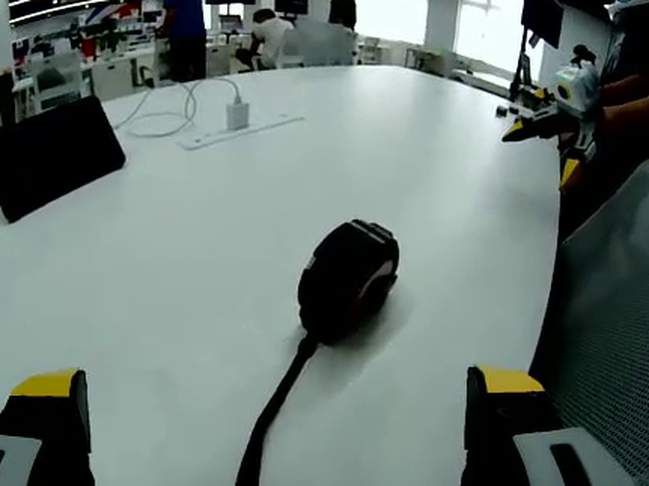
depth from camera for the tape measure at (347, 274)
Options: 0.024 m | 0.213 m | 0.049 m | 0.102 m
0.213 m
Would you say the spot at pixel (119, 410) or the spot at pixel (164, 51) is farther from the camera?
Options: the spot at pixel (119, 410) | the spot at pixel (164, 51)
the spot at pixel (164, 51)
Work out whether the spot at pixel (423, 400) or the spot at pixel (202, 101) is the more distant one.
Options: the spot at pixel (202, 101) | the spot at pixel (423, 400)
the spot at pixel (202, 101)
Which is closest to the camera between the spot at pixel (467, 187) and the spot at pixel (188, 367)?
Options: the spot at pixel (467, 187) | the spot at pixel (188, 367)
the spot at pixel (188, 367)
